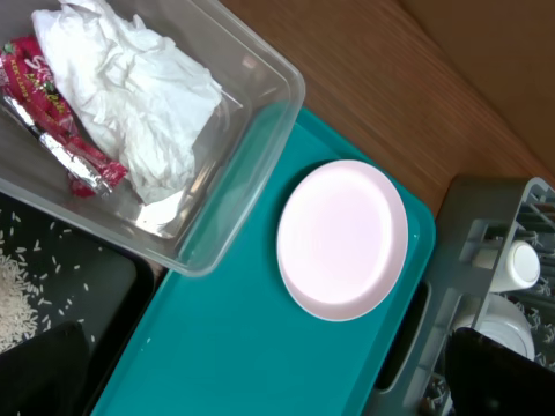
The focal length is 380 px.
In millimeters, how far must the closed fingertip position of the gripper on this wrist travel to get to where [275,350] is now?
354

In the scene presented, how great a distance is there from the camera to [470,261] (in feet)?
1.530

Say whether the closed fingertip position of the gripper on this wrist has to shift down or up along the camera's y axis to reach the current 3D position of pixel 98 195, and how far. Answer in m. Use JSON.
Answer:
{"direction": "up", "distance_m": 0.045}

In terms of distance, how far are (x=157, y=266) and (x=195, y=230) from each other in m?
0.050

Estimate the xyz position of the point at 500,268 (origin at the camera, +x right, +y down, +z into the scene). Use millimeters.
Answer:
(259, 71, 439)

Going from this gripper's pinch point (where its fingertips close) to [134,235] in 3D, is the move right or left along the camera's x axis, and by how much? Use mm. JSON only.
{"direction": "left", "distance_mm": 126}

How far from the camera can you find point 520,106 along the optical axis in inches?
21.49

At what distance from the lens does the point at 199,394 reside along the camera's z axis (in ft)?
1.266

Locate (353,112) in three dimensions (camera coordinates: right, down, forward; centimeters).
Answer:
(9.2, -11.6, 46.0)

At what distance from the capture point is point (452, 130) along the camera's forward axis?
0.538m

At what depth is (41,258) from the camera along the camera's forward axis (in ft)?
1.030

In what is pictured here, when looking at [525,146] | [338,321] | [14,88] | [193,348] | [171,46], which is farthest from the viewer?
[525,146]

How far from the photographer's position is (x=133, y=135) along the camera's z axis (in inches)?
12.07

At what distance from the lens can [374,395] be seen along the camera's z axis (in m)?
0.480

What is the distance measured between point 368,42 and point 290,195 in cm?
22.2

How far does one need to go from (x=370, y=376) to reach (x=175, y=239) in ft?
1.013

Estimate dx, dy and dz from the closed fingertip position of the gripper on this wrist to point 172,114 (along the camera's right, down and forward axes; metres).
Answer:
(-0.090, -0.117, 0.237)

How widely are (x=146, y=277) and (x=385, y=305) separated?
30.8cm

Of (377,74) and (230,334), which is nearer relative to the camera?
(230,334)

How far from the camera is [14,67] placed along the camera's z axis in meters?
0.268

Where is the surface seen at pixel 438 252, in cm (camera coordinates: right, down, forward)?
(21.5, 5.9, 50.5)

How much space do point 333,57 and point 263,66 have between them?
0.556ft

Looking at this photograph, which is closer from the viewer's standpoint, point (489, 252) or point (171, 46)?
point (171, 46)

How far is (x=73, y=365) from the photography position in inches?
3.45

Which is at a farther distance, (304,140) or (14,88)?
(304,140)

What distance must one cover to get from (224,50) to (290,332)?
30.6 centimetres

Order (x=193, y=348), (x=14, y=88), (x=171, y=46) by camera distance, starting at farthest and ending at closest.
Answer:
(x=193, y=348) > (x=171, y=46) > (x=14, y=88)
